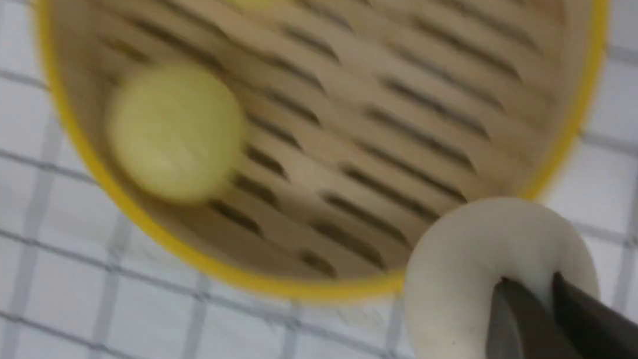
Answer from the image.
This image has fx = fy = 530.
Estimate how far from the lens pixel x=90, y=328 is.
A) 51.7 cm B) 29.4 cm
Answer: B
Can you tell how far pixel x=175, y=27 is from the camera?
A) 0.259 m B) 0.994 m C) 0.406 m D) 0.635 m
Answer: A
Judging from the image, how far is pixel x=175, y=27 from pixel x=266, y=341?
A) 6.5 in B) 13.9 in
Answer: A
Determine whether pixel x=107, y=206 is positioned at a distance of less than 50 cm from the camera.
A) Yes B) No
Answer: A
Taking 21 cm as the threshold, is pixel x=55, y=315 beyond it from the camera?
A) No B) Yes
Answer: B
